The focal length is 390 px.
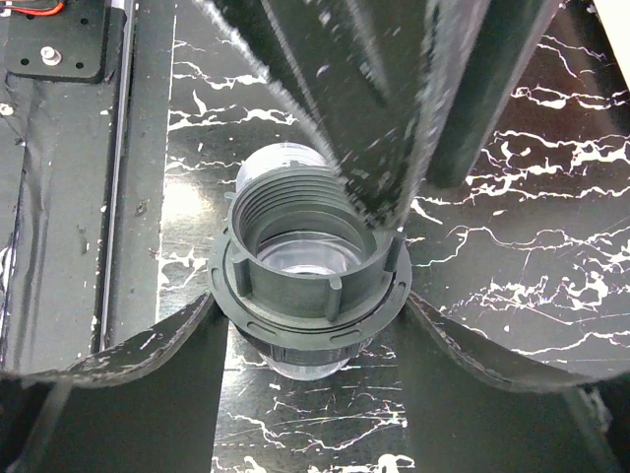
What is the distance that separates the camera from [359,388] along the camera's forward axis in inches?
11.92

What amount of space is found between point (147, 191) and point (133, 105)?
0.075 m

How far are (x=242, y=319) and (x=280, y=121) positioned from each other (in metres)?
0.251

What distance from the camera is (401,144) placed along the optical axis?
7.5 centimetres

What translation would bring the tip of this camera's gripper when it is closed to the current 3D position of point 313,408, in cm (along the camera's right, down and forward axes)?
(-0.2, 10.9, 14.6)

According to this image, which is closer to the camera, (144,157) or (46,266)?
(46,266)

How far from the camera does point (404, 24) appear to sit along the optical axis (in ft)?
0.195

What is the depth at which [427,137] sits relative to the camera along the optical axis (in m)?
0.073

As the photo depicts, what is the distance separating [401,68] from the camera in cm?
6.5

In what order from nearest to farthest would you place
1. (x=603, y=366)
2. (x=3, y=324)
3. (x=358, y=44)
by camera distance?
1. (x=358, y=44)
2. (x=3, y=324)
3. (x=603, y=366)

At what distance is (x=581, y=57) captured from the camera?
389 mm

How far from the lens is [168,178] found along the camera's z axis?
1.014 ft

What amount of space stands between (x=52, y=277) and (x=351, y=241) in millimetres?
256

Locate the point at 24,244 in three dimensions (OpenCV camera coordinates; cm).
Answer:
(-22.0, 0.3, 28.4)

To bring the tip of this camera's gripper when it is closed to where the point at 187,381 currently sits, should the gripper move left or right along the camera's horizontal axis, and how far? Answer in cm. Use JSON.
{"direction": "left", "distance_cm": 3.1}

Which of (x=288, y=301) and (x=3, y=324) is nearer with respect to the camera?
(x=288, y=301)

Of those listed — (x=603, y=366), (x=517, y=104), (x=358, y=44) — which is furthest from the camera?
(x=517, y=104)

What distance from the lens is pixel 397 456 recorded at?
11.74 inches

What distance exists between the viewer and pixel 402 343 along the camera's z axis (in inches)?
5.08

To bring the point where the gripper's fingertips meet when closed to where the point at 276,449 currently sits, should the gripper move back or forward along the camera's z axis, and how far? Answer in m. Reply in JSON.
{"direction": "forward", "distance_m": 0.137}

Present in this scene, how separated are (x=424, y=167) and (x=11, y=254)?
320mm

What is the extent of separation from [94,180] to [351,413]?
27.1 centimetres

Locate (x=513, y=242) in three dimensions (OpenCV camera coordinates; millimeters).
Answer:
(174, 2, 343)

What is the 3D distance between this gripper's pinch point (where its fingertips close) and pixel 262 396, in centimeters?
17.8

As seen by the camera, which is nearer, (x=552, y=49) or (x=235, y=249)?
(x=235, y=249)

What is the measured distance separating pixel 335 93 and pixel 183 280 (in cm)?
25.3

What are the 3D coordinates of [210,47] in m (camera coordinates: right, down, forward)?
(-0.095, -0.168, 0.333)
